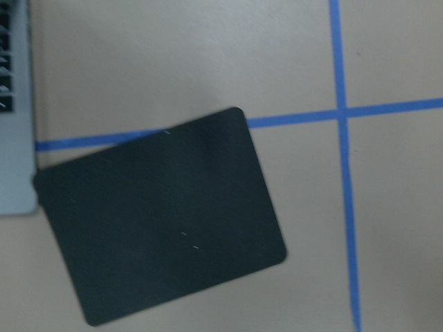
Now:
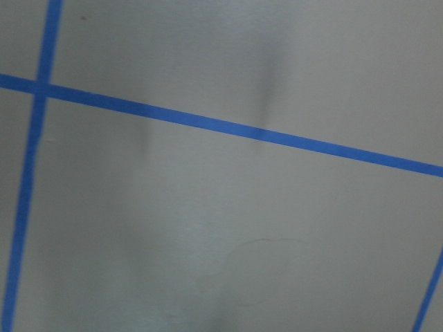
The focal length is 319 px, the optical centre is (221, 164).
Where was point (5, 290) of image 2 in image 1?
[347, 282]
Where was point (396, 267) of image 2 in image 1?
out of view
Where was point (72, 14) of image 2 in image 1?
[351, 53]
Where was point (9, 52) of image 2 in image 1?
[316, 95]
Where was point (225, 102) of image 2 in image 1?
out of view
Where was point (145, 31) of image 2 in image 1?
[402, 47]
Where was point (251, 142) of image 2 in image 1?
out of view
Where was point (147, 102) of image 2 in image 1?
[416, 98]
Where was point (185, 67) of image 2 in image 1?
[437, 62]
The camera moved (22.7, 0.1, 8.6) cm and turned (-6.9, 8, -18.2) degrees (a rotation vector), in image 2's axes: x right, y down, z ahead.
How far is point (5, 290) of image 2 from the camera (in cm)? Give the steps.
In image 1: (347, 282)
Lens distortion: small
Without the rotation = (347, 282) rotated by (6.9, -8, 18.2) degrees = (261, 261)
Parallax in x = 261 − 5 = 256 px
Pixels from centre = 261 − 221 = 40 px
Depth = (focal length × move right − pixels from centre × move ahead) ÷ parallax = (319 × 22.7 − 40 × 8.6) ÷ 256 = (7241.3 − 344) ÷ 256 = 6897.3 ÷ 256 = 26.9 cm
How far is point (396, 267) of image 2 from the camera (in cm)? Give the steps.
In image 1: out of view, so can't triangulate
Depth by eye ≈ 32.6 cm
